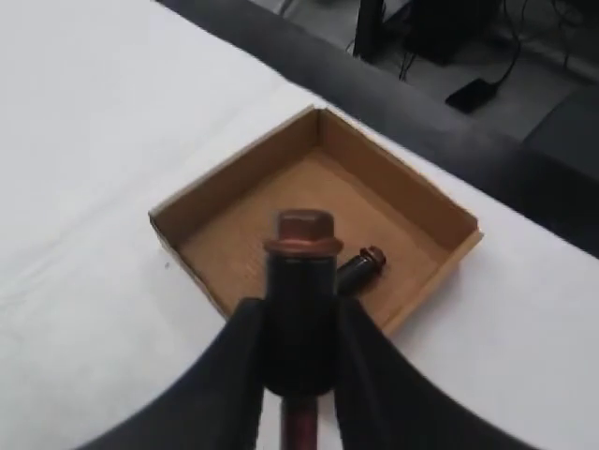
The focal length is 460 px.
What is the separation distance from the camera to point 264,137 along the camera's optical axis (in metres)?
0.329

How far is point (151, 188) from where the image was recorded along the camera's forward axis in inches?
13.76

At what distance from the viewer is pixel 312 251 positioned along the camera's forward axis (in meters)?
0.109

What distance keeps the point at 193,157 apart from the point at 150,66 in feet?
0.395

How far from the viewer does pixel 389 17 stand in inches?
60.49

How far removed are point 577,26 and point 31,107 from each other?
1.841 meters

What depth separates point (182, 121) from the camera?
1.279 feet

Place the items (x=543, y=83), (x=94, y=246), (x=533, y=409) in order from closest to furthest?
1. (x=533, y=409)
2. (x=94, y=246)
3. (x=543, y=83)

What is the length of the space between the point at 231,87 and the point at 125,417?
0.275 m

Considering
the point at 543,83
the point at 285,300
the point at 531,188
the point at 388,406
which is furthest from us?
the point at 543,83

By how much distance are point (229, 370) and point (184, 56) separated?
1.326ft

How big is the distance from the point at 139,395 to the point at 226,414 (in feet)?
0.758

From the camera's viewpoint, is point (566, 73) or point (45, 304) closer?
point (45, 304)

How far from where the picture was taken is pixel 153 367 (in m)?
0.277

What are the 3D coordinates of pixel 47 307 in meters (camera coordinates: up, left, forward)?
(-0.065, 0.162, 0.296)

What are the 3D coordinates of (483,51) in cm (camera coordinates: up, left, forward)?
(52.8, -63.0, 158.7)

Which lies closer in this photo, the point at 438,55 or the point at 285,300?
the point at 285,300

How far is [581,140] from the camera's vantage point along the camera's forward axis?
0.817 m

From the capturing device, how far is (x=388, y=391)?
76 millimetres

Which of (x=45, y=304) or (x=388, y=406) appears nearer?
(x=388, y=406)

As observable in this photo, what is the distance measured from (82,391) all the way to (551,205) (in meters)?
0.349

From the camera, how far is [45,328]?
0.944ft

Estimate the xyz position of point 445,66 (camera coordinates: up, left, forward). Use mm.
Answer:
(462, -486, 1535)
